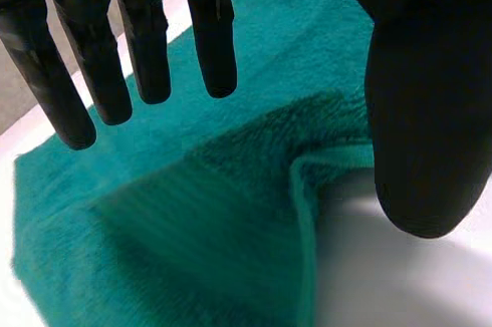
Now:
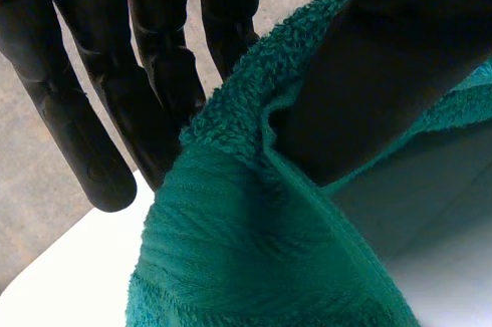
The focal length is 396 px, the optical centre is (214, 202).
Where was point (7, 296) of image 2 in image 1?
out of view
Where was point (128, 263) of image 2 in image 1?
out of view
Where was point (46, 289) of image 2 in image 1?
out of view
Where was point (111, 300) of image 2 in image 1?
out of view
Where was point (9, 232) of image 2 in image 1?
out of view
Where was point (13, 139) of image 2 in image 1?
out of view
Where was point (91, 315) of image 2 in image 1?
out of view
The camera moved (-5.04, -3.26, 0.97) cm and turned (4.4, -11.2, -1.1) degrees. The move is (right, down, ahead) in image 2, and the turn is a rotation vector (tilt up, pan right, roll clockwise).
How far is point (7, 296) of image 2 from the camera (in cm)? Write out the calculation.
In image 1: out of view, so can't triangulate
Depth by eye ≈ 61.6 cm
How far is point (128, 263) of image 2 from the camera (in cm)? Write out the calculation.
In image 1: out of view, so can't triangulate
Depth by eye ≈ 40.3 cm
